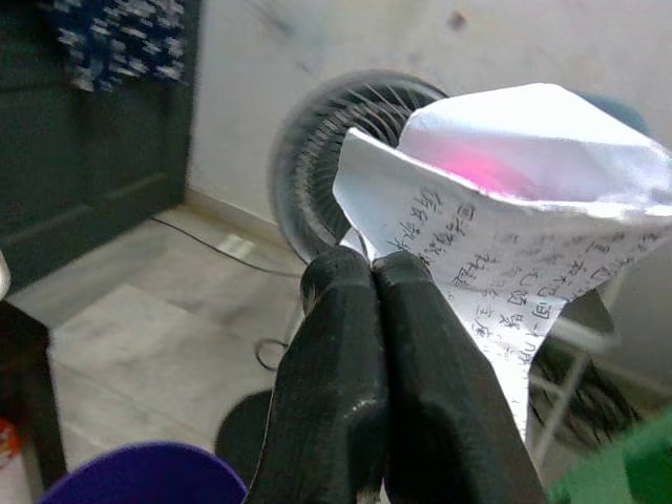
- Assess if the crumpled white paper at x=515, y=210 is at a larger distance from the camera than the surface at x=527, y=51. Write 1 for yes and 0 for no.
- 0
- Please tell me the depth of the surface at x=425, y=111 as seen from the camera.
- 0.115 metres
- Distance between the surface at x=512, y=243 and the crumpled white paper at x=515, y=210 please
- 0.011 metres
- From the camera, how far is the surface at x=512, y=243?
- 0.106 metres
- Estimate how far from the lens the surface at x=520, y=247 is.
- 0.107 metres
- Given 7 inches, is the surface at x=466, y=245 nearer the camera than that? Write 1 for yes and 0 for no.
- 1
